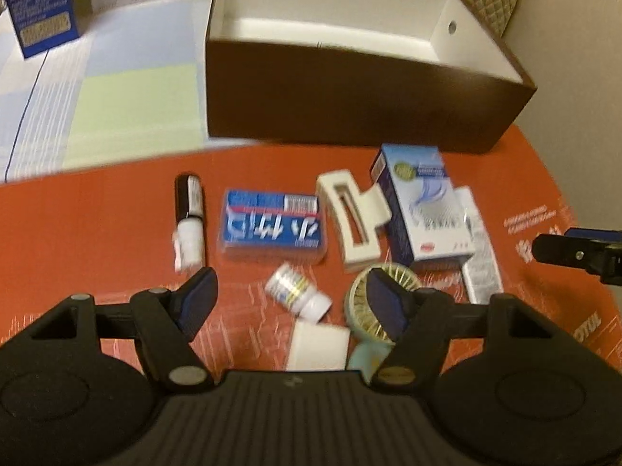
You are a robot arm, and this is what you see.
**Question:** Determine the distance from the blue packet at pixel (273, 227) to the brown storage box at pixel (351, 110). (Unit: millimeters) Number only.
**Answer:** 137

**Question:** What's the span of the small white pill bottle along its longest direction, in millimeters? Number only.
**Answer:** 49

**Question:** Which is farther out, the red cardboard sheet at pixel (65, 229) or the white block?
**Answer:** red cardboard sheet

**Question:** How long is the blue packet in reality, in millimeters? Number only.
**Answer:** 78

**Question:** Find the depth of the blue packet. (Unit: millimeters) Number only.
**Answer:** 273

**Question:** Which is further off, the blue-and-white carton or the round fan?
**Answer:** blue-and-white carton

